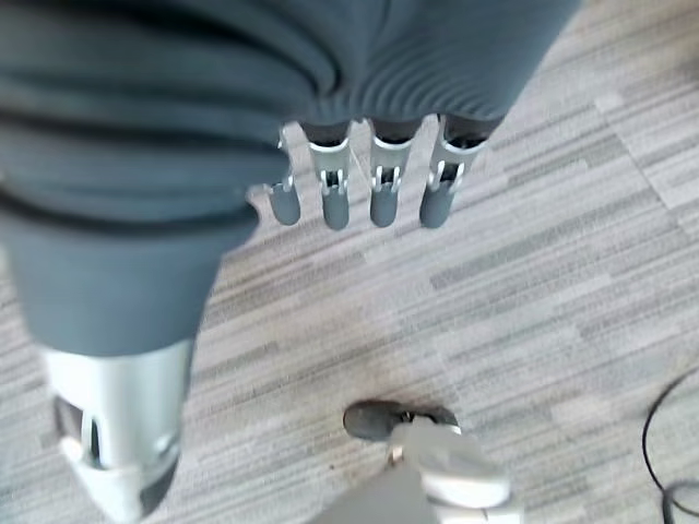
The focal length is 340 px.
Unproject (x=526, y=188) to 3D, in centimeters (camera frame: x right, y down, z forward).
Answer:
(34.9, -16.2, 62.4)

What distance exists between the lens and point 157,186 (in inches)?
2.57

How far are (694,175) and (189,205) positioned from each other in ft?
2.786

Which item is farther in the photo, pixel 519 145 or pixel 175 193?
pixel 519 145

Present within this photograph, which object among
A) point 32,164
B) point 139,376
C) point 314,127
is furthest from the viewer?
point 314,127

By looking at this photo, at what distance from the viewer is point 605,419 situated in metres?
0.552

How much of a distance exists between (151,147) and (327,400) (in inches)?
23.60

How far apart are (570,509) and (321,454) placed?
40.3cm

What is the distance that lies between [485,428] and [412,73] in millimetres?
614

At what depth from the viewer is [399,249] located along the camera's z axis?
637mm

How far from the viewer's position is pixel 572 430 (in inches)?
21.86

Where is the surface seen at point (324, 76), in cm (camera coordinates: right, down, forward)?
(-0.2, -4.6, 7.9)

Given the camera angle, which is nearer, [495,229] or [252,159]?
[252,159]

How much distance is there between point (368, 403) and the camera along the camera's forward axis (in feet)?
1.958

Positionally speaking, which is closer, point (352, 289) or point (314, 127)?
point (314, 127)

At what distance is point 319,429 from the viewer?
1.982ft

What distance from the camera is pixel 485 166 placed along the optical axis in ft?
2.109

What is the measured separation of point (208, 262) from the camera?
3.30 inches

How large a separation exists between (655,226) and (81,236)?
0.792m

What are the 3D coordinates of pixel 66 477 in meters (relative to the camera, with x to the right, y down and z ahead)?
(-0.502, 0.376, 0.641)

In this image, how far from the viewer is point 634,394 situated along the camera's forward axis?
55.2 centimetres

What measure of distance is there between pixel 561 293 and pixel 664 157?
0.307 m

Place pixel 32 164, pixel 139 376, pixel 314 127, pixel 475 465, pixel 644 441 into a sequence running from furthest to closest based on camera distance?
1. pixel 644 441
2. pixel 475 465
3. pixel 314 127
4. pixel 139 376
5. pixel 32 164
